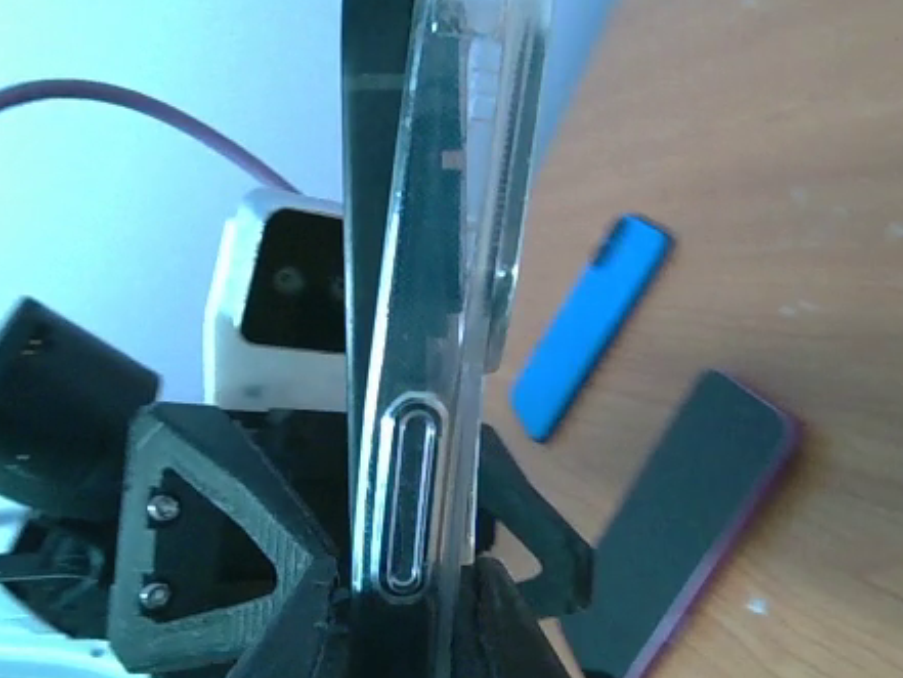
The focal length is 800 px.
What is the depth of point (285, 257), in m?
0.225
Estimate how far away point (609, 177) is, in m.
0.571
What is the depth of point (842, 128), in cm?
36.9
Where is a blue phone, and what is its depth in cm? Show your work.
Pixel: (623, 269)
Edge pixels: (522, 423), (652, 224)
Size in pixels = sqrt((652 - 522)^2 + (423 - 224)^2) = 238 px
Actual size ≈ 14.6 cm
Distance from the camera = focal length * actual size / size in pixels = 800 * 14.6 / 238 = 49.1 cm
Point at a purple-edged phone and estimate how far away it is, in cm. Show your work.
Pixel: (727, 443)
Edge pixels: (583, 668), (758, 396)
Size in pixels = sqrt((758 - 583)^2 + (668 - 396)^2) = 323 px
Actual size ≈ 14.3 cm
Distance from the camera = focal length * actual size / size in pixels = 800 * 14.3 / 323 = 35.4 cm
